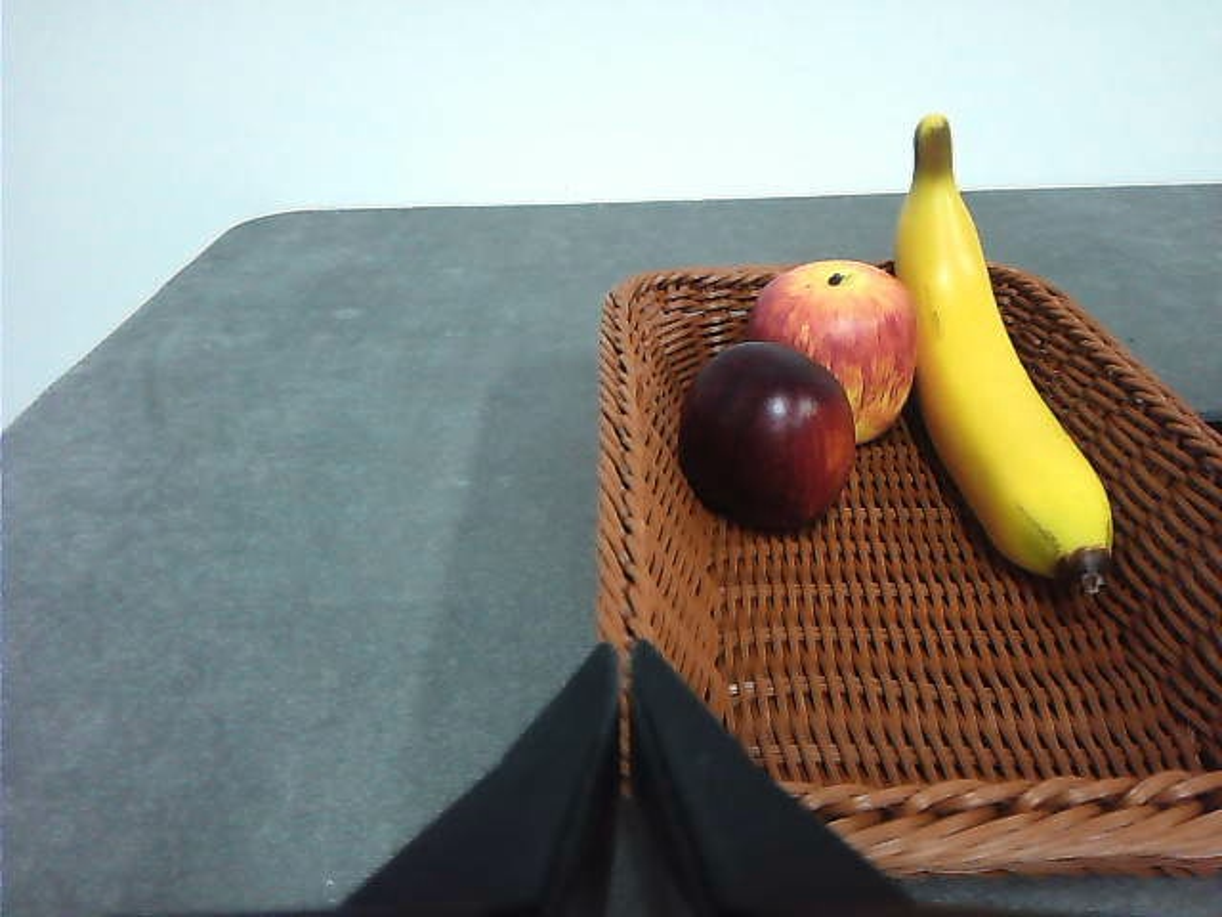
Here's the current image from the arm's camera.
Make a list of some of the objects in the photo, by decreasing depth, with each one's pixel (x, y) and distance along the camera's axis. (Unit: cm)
- dark red plum: [768, 438]; 29.3 cm
- yellow banana: [1035, 495]; 28.3 cm
- brown wicker basket: [946, 705]; 25.4 cm

